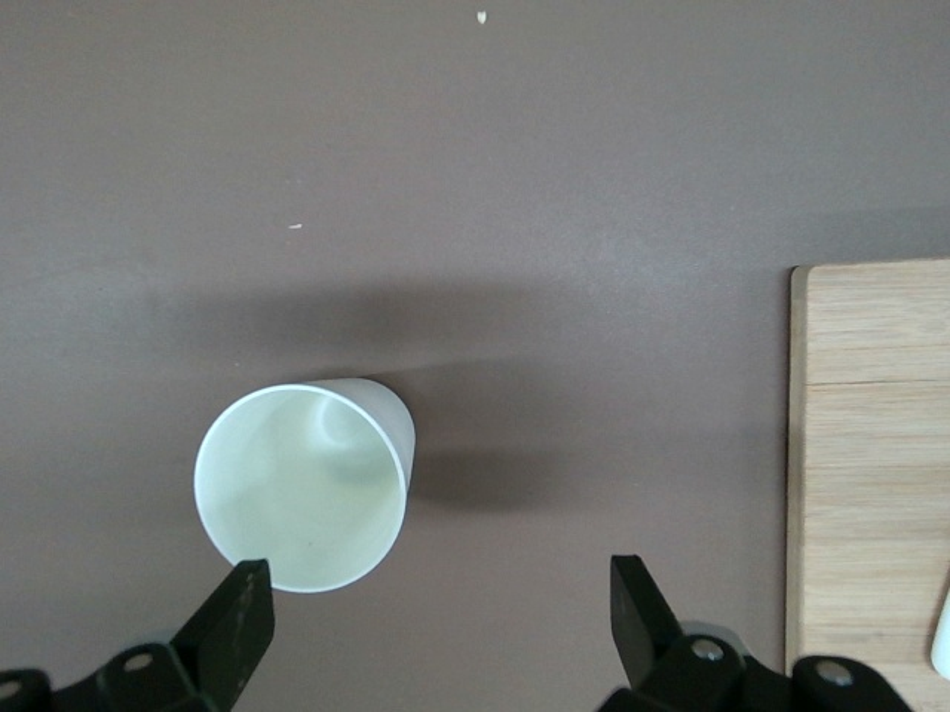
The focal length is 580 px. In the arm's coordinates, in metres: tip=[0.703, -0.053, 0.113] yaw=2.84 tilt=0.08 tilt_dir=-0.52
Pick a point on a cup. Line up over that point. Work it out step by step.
Cup: at (305, 466)
Going straight down, the gripper lands at: (471, 459)
Offset right in the image: about -0.074 m
Offset up in the image: about 0.001 m
Image right, in the arm's axes = (cos(yaw), sin(yaw)) = (cos(2.84), sin(2.84)) = (-0.955, 0.297)
Image up, in the arm's axes = (-sin(yaw), cos(yaw)) = (-0.297, -0.955)
Move = offset right * image right + offset up * image up = -0.074 * (-0.955, 0.297) + 0.001 * (-0.297, -0.955) = (0.070, -0.023) m
Goal = tip + move = (0.703, -0.053) + (0.070, -0.023) = (0.773, -0.076) m
Distance to move = sqrt(0.070^2 + (-0.023)^2) = 0.074 m
Lined up already (within 0.02 m)? 0.074 >= 0.02, so no
